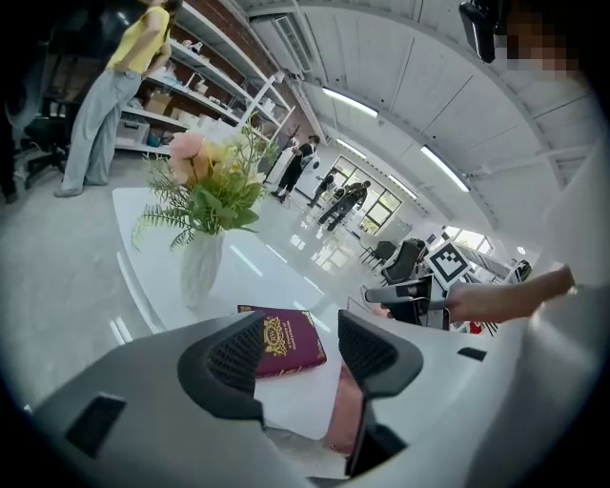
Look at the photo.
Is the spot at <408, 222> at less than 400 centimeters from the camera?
no

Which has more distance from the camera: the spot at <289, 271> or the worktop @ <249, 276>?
the spot at <289, 271>

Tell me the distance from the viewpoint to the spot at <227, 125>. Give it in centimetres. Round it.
145 centimeters

